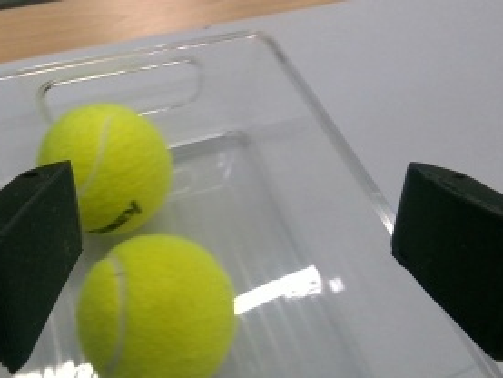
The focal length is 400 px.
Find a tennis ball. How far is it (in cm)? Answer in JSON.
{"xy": [155, 311], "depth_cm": 14.2}
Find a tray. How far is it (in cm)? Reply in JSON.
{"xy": [353, 362], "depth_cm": 19.8}
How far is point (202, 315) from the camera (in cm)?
14.8
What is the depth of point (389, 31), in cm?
33.9
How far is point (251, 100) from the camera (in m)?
0.28
